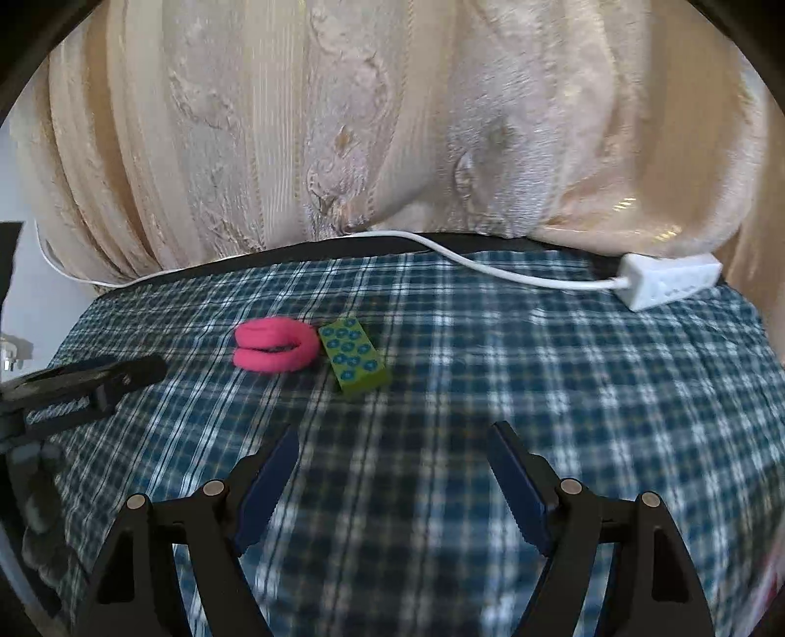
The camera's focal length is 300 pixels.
1. To keep the green block seen at (355, 361) from colliding with the white power strip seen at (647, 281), which sideways direction in the image should it not be moved, right or left?
Right
2. If a sideways scanning beam hits the green block seen at (355, 361) after the white power strip, is it travelling toward the left or right?
Left
